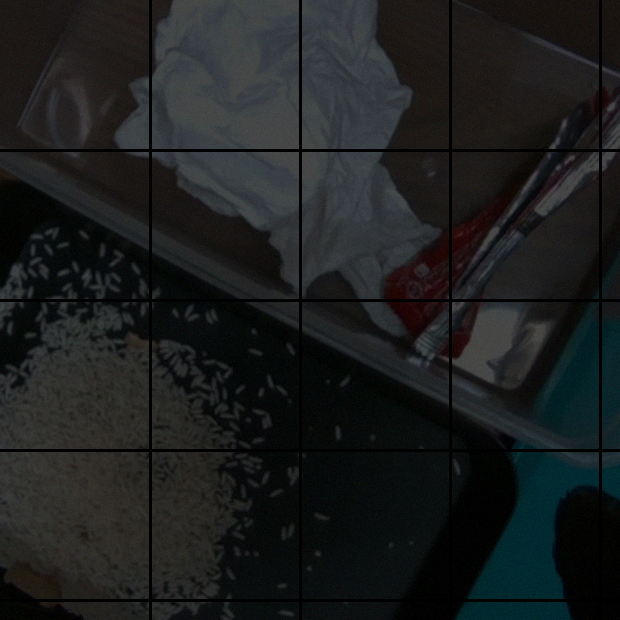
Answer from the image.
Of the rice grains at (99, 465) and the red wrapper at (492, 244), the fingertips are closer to the red wrapper.
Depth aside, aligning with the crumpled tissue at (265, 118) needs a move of 4 mm left and 28 mm up.
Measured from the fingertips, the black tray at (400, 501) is 202 mm away.
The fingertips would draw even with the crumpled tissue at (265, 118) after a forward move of 205 mm.
